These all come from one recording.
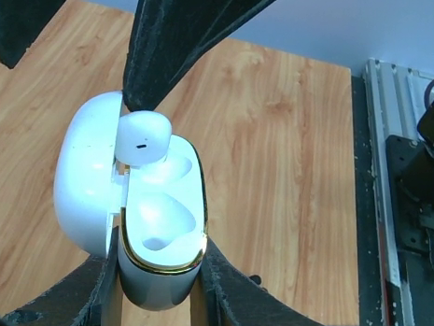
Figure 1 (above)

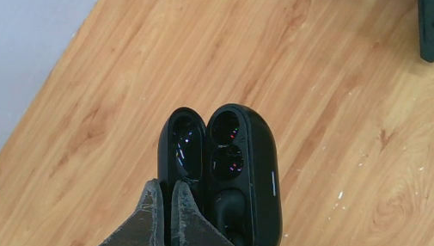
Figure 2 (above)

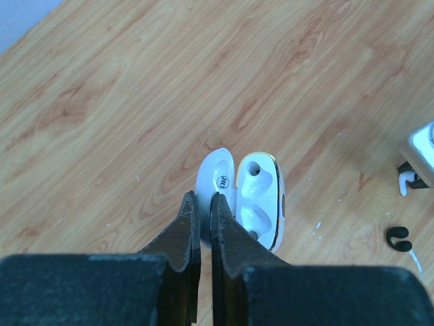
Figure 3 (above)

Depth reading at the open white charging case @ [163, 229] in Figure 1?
4.0 in

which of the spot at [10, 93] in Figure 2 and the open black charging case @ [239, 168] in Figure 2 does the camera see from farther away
the spot at [10, 93] in Figure 2

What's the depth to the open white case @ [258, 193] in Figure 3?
6.0 in

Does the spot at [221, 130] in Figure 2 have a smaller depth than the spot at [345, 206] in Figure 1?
yes

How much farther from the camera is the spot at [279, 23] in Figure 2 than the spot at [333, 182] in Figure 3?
6.1 in

